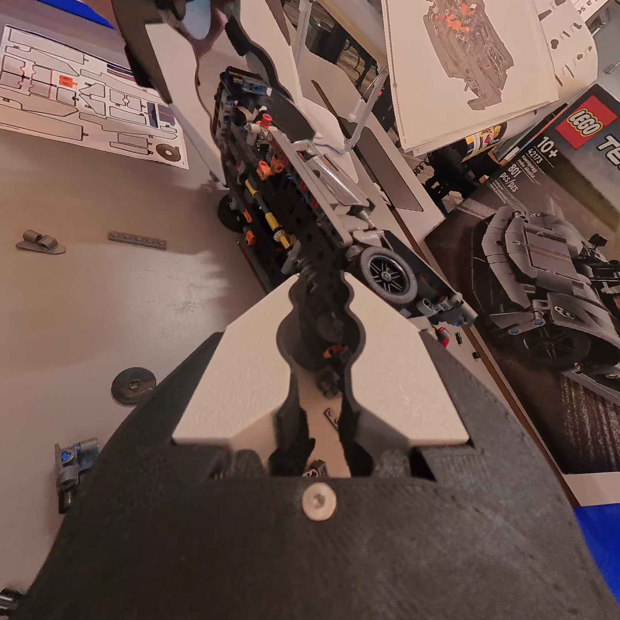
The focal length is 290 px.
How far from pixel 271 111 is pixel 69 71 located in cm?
24.1

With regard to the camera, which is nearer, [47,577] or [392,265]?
[47,577]

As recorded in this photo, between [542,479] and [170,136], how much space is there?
1.330 ft

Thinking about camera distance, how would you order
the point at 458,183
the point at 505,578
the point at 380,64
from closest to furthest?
the point at 505,578 < the point at 380,64 < the point at 458,183

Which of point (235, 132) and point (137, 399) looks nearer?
point (137, 399)

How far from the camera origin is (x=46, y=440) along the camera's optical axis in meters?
0.163

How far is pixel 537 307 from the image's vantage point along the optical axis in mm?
359

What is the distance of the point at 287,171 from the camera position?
208 mm

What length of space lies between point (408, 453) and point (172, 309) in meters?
0.214

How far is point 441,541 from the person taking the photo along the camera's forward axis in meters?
0.045

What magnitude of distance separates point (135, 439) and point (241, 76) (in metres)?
0.261

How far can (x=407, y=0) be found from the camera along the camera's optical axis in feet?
0.934

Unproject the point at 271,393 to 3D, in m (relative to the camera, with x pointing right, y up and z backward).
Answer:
(-0.010, -0.021, -0.074)

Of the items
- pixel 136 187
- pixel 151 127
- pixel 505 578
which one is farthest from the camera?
pixel 151 127

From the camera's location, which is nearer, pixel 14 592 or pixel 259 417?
pixel 259 417

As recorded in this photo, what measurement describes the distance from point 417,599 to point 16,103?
1.340ft

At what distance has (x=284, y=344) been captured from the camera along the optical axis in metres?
0.092

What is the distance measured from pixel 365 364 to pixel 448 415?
0.080ft

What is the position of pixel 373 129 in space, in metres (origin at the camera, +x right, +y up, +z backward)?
(0.150, 0.422, -0.652)

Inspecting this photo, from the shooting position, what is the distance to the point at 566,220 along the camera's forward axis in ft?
1.071

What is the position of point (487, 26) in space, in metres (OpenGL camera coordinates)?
(0.205, 0.327, -0.314)

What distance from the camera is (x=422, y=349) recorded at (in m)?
0.086

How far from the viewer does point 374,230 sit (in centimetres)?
19.3
